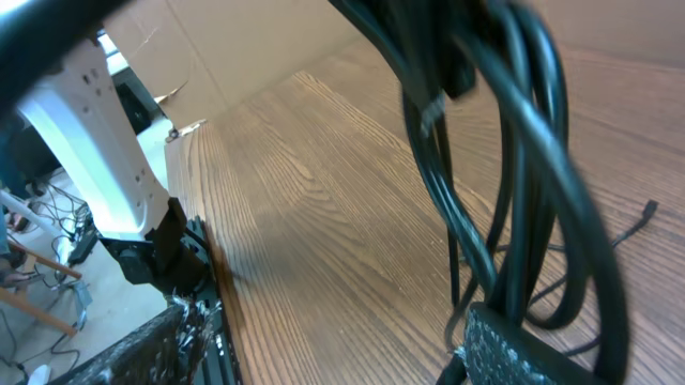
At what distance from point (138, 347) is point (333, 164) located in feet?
1.825

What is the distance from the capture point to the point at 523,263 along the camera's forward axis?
94 mm

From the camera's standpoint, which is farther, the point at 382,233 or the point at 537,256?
the point at 382,233

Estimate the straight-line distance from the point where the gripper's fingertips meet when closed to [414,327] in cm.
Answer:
30.6

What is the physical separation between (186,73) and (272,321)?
71.0 cm

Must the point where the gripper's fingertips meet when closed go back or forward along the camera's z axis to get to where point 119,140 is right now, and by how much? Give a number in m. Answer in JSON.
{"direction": "forward", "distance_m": 0.216}

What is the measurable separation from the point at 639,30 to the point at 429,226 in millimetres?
470

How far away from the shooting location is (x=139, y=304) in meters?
1.415

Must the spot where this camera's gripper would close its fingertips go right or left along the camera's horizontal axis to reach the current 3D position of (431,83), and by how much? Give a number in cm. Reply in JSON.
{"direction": "right", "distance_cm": 2.5}

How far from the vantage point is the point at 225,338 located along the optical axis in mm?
406

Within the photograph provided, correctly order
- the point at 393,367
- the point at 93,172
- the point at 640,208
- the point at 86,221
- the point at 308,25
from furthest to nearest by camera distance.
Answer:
the point at 86,221 > the point at 308,25 > the point at 640,208 > the point at 393,367 > the point at 93,172

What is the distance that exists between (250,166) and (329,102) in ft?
0.770

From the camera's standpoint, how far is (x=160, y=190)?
1.228 feet

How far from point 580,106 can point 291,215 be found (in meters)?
0.477

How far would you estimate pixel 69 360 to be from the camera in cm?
131.8

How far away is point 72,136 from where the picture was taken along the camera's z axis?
28.2cm

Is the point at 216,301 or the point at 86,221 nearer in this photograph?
the point at 216,301

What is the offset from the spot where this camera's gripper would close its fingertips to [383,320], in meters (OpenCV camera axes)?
(0.050, 0.109, 0.290)

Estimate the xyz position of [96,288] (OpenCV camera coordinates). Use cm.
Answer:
(-111.1, 44.7, 157.6)

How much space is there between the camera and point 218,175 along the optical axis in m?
0.713

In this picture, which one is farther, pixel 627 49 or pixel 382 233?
pixel 627 49

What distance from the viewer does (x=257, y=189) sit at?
63.3 centimetres

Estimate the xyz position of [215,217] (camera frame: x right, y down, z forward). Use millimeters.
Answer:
(-219, 47, 616)

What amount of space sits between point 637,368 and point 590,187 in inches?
8.32

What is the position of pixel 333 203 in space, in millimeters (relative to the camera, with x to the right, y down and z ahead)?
(-9, 20, 544)

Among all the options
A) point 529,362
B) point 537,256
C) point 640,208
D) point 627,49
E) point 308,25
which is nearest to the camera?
point 529,362

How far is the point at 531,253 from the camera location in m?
0.093
